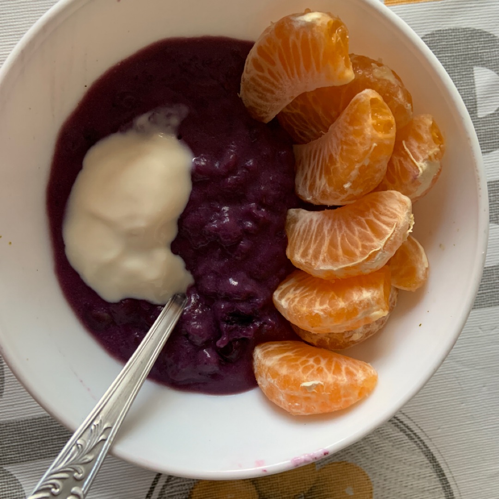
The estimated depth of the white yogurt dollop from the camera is 22cm.
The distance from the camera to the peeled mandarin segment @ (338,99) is 21cm.
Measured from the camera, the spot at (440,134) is 21cm away.
